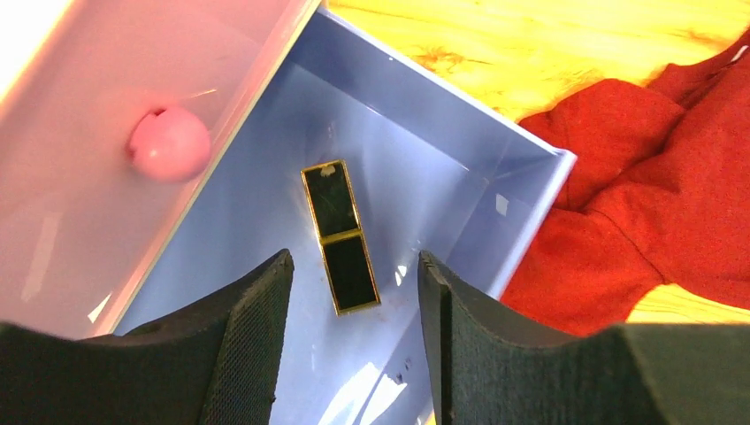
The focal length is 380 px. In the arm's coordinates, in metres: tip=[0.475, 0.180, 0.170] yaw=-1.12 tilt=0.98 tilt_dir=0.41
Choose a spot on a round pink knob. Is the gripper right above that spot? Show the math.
Round pink knob: at (170, 139)
Where the gripper would land: (355, 258)
Offset right in the picture ≈ -0.045 m
Offset up in the picture ≈ 0.029 m
Picture right, in the arm's axes = (cos(yaw), sin(yaw)) = (cos(-1.12), sin(-1.12)) = (0.436, -0.900)
Picture up, in the arm's axes = (-sin(yaw), cos(yaw)) = (0.900, 0.436)
Move = offset right × picture right + offset up × picture up = -0.045 × (0.436, -0.900) + 0.029 × (0.900, 0.436) = (0.006, 0.053) m
New position = tip + move = (0.475, 0.180) + (0.006, 0.053) = (0.481, 0.233) m
Length of the move = √(0.006² + 0.053²) = 0.053 m
Lined up (within 0.02 m)? 0.053 ≥ 0.02, so no
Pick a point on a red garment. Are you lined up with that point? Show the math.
Red garment: at (644, 229)
Where the gripper would land: (355, 258)
Offset right in the picture ≈ 0.216 m
Offset up in the picture ≈ 0.019 m
Picture right, in the arm's axes = (cos(yaw), sin(yaw)) = (cos(-1.12), sin(-1.12)) = (0.436, -0.900)
Picture up, in the arm's axes = (-sin(yaw), cos(yaw)) = (0.900, 0.436)
Move = offset right × picture right + offset up × picture up = 0.216 × (0.436, -0.900) + 0.019 × (0.900, 0.436) = (0.111, -0.186) m
New position = tip + move = (0.475, 0.180) + (0.111, -0.186) = (0.586, -0.006) m
Length of the move = √(0.111² + (-0.186)²) = 0.217 m
Lined up (within 0.02 m)? 0.217 ≥ 0.02, so no
